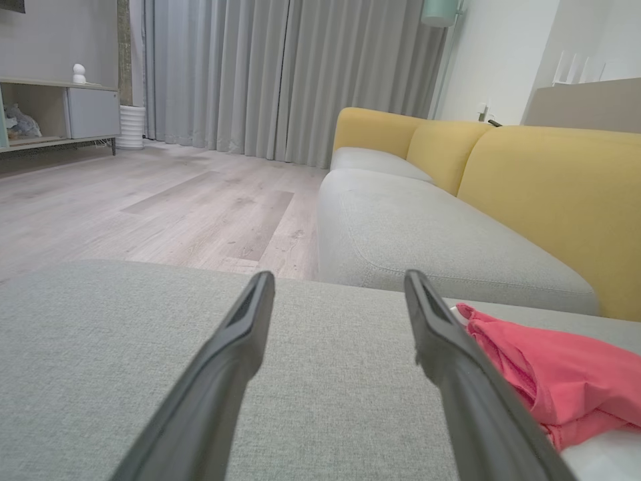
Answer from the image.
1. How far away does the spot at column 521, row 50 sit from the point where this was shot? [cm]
176.9 centimeters, roughly.
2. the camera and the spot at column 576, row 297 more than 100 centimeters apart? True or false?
False.
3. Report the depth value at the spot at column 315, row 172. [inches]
About 129.6 inches.
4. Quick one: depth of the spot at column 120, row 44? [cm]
It's roughly 270.1 centimeters from the lens.
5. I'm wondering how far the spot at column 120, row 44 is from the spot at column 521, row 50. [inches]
Estimated: 115.4 inches.
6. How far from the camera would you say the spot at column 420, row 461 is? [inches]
About 7.7 inches.
